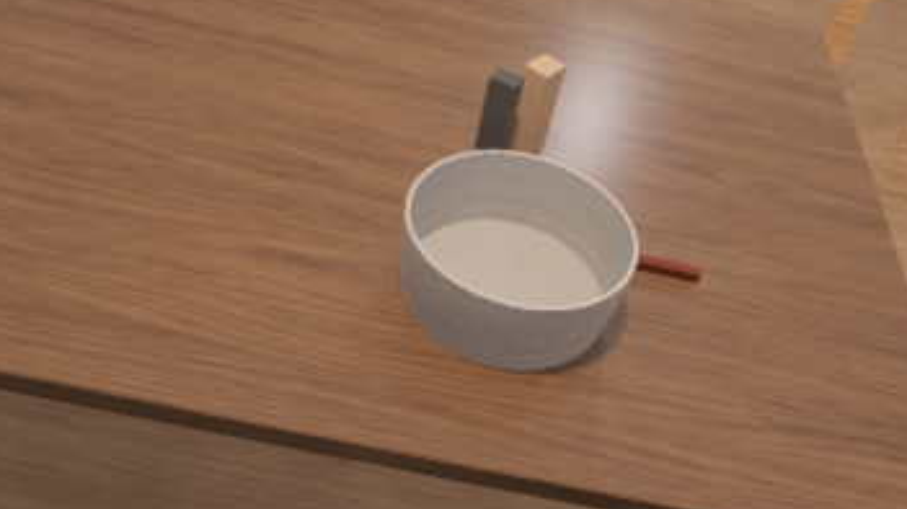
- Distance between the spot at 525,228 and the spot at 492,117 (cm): 14.4
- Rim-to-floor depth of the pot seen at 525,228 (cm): 9.0
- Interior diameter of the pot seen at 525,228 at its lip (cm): 22.7
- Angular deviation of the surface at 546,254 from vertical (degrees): 89
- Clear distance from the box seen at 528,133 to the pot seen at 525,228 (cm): 12.5
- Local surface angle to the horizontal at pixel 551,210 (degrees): 85
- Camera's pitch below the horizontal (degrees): 42
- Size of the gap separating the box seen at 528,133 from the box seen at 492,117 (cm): 1.8
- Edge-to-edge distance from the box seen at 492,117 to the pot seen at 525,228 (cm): 9.4
